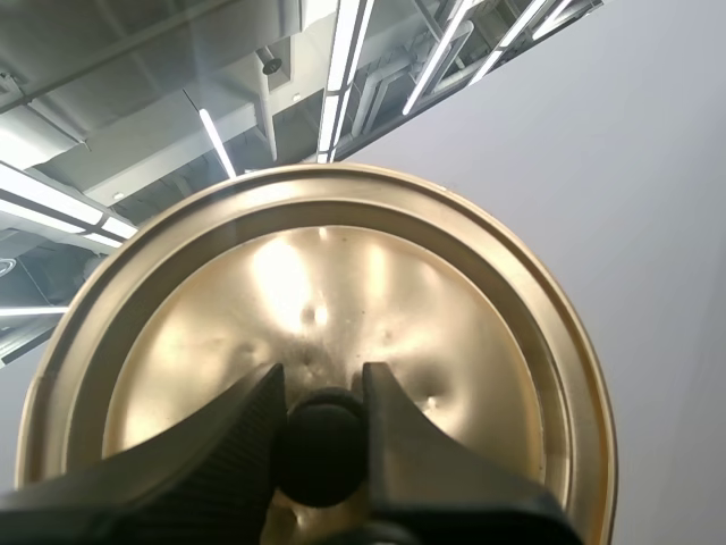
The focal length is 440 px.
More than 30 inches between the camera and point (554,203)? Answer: no
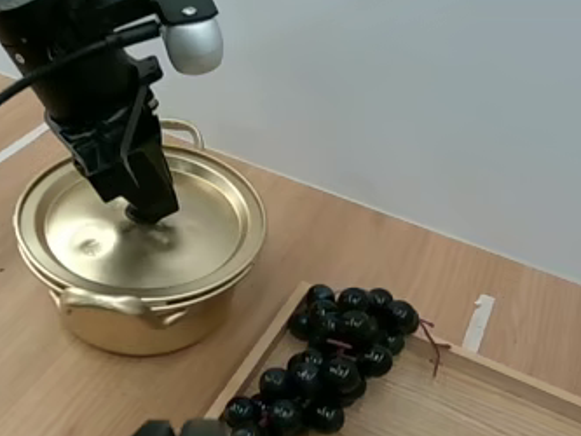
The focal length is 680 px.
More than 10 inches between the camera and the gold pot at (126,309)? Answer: yes
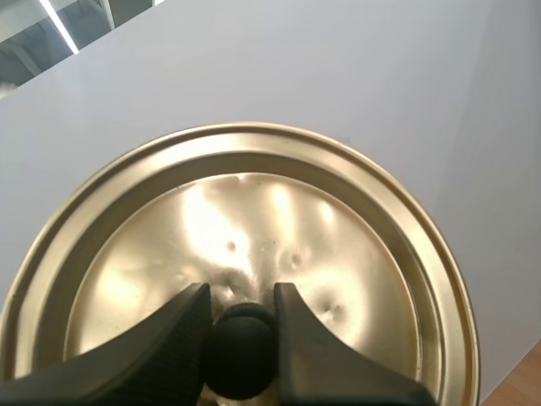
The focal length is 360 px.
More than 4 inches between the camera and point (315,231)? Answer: yes
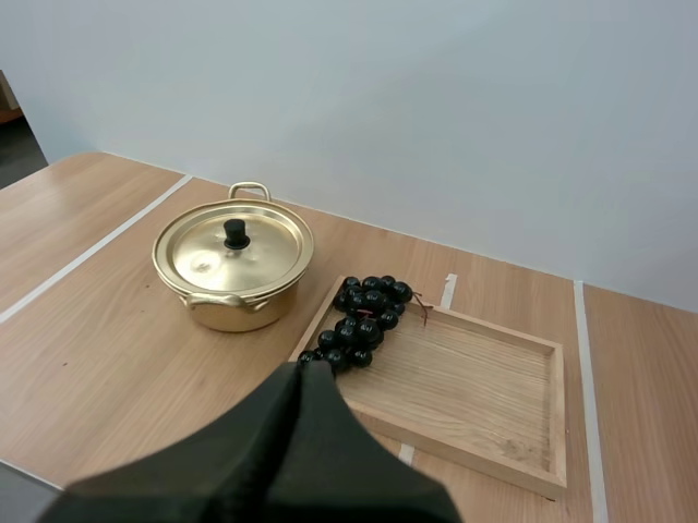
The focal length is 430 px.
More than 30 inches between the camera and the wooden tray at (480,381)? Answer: no
